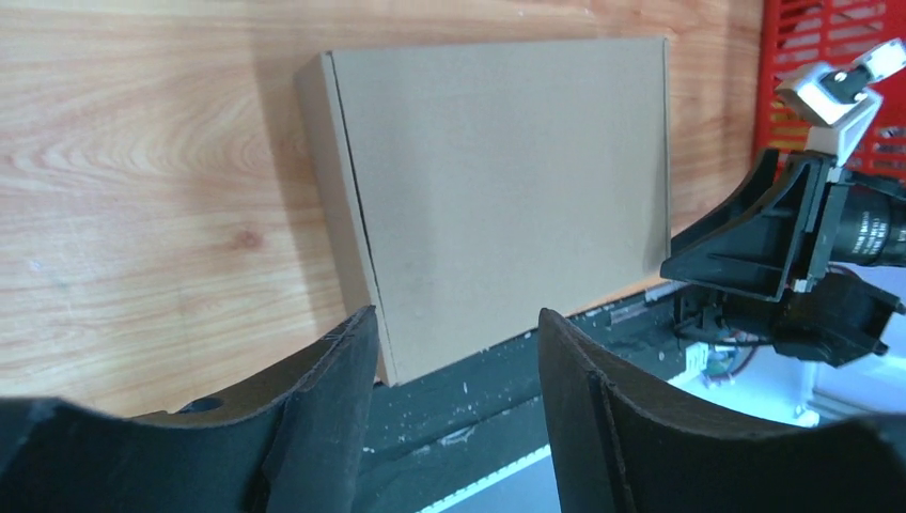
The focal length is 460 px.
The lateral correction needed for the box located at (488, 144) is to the right.
